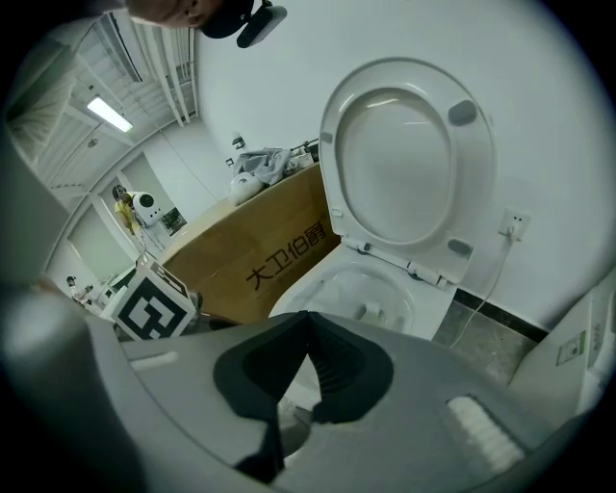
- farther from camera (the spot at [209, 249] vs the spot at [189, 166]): the spot at [189, 166]
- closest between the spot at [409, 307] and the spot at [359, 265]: the spot at [409, 307]
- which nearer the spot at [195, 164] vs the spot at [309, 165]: the spot at [309, 165]
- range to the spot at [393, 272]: 33.6 centimeters
